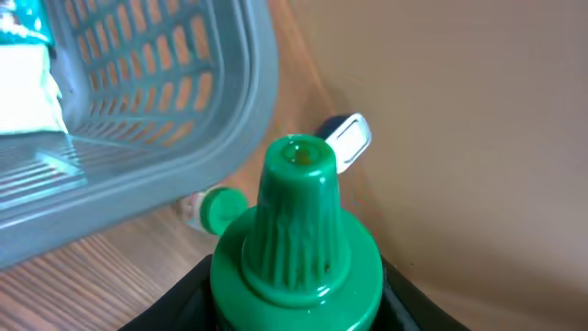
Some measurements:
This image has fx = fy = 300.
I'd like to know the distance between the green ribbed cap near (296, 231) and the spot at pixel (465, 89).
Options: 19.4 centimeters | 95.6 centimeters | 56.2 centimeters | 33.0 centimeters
56.2 centimeters

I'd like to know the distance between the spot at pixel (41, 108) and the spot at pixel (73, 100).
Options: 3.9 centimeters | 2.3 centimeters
3.9 centimeters

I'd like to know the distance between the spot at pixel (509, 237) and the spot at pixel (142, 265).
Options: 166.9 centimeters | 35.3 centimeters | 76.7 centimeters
76.7 centimeters

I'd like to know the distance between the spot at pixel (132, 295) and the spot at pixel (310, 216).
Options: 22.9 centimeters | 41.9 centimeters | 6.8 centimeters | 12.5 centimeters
41.9 centimeters

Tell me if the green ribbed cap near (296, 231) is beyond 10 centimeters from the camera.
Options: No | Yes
No

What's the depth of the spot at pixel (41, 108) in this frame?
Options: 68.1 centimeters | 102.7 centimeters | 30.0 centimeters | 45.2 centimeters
30.0 centimeters

